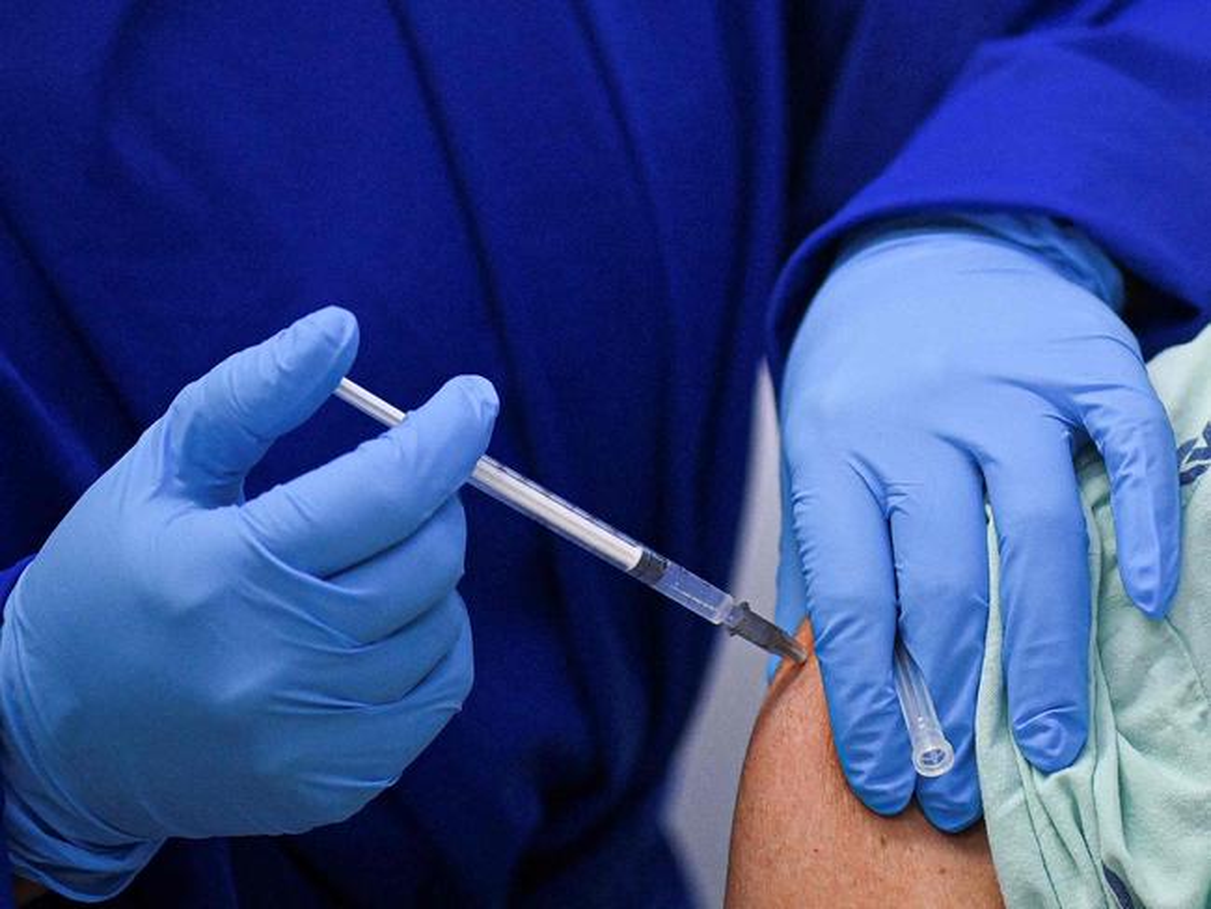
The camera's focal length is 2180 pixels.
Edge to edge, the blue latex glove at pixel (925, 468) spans 95 mm.
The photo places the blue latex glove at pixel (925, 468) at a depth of 527 mm.
